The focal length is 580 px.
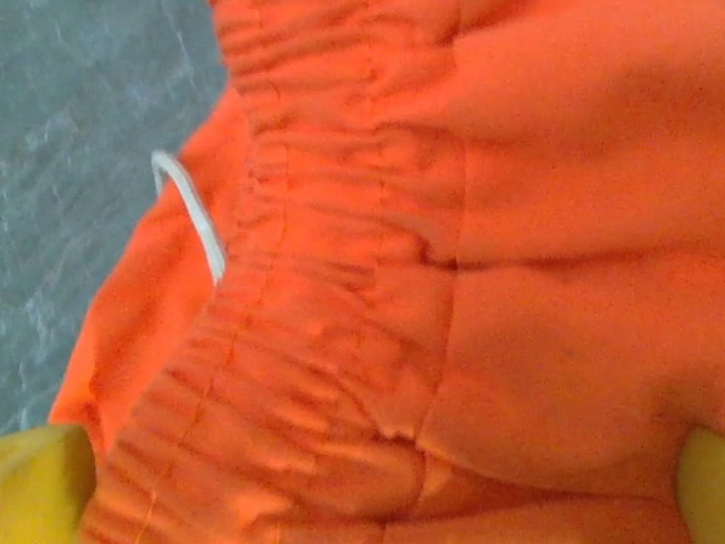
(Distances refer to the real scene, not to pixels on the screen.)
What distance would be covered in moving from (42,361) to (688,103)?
0.789ft

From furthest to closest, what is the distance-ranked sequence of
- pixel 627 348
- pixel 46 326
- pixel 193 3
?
pixel 193 3 > pixel 46 326 > pixel 627 348

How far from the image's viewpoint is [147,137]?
0.251 m

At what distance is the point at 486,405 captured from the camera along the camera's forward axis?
9.4 centimetres

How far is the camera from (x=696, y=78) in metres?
0.086

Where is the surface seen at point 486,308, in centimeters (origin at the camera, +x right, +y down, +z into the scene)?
(2.0, 0.6, 9.5)

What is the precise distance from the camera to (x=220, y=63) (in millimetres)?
251

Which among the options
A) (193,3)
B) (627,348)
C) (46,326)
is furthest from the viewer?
(193,3)

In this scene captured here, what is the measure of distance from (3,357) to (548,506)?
0.230m

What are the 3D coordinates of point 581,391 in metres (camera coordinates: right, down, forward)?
(0.034, 0.019, 0.091)

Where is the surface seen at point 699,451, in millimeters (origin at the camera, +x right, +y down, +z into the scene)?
(51, 27, 88)

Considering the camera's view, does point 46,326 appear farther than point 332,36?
Yes

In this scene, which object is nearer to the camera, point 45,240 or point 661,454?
point 661,454

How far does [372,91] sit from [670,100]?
1.93 inches

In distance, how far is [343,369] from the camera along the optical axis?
9.7cm

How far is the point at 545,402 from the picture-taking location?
0.092 metres

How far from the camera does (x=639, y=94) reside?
8.9 centimetres

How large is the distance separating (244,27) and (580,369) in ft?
0.284

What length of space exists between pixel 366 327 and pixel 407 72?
0.147 ft

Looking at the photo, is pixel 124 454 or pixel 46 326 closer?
pixel 124 454

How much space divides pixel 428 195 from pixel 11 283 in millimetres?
222

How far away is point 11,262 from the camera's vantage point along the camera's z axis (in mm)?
254

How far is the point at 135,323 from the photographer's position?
0.163 metres
